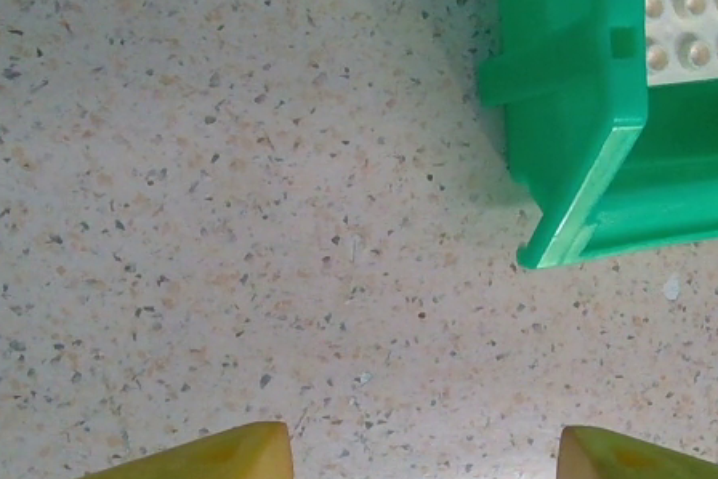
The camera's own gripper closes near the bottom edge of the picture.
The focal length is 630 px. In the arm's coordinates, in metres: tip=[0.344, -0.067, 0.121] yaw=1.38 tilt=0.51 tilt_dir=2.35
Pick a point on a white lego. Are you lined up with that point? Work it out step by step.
White lego: at (697, 21)
Where the gripper would land: (321, 319)
Offset right in the picture ≈ 0.119 m
Offset up in the picture ≈ 0.095 m
Picture right, in the arm's axes = (cos(yaw), sin(yaw)) = (cos(1.38), sin(1.38)) = (0.190, 0.982)
Picture up, in the arm's axes = (-sin(yaw), cos(yaw)) = (-0.982, 0.190)
Move = offset right · picture right + offset up · picture up = 0.119 · (0.190, 0.982) + 0.095 · (-0.982, 0.190) = (-0.071, 0.135) m
Goal = tip + move = (0.344, -0.067) + (-0.071, 0.135) = (0.273, 0.068) m
Length of the move = √((-0.071)² + 0.135²) = 0.153 m
Lined up (within 0.02 m)? 0.153 ≥ 0.02, so no
